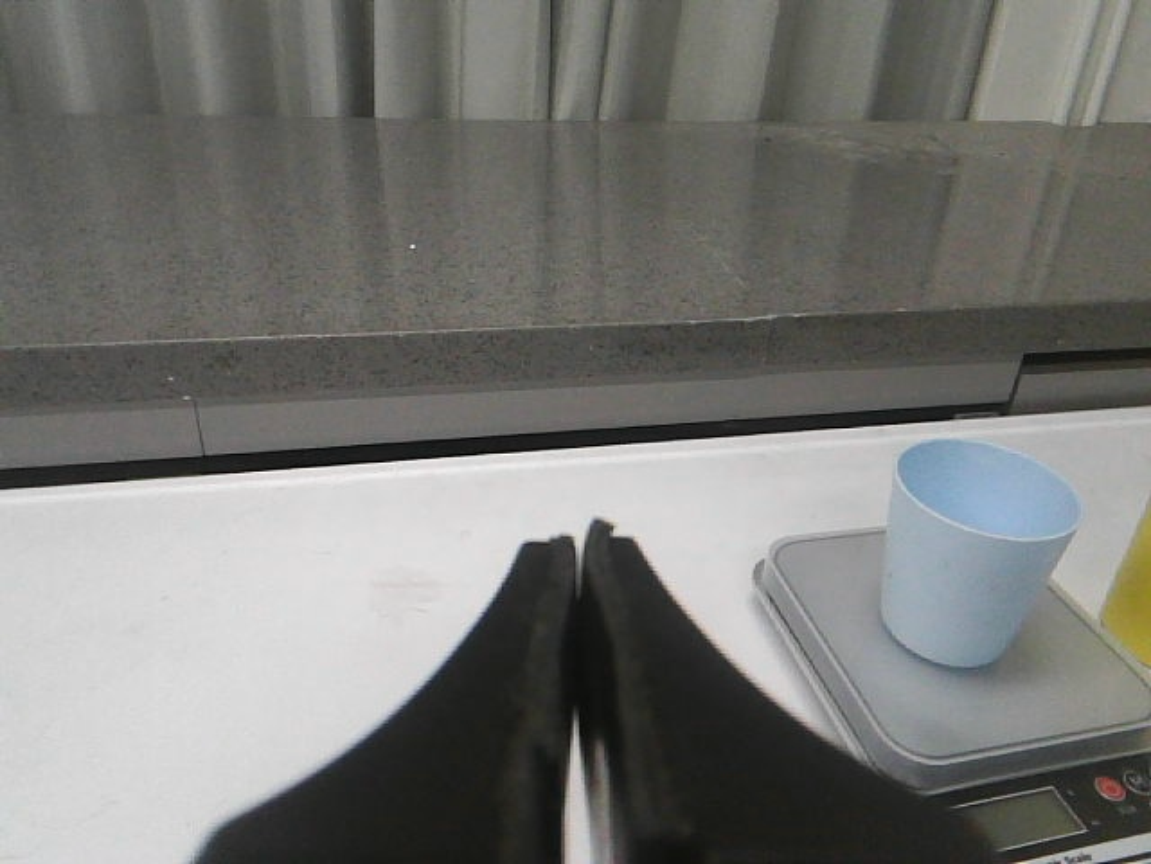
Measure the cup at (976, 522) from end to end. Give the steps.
Real size ≈ 10.0 cm
Opposite edges: (932, 658), (1002, 447)
Size in the image = √((1002 - 932)² + (658 - 447)²) = 222 px
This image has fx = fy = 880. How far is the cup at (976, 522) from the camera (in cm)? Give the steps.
Depth = focal length × real size / size in the image = 880 × 10.0 / 222 = 39.6 cm
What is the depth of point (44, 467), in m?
0.553
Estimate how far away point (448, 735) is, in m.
0.072
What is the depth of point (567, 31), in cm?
106.8
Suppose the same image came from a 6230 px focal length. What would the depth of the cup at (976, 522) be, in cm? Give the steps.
Depth = focal length × real size / size in the image = 6230 × 10.0 / 222 = 280.6 cm
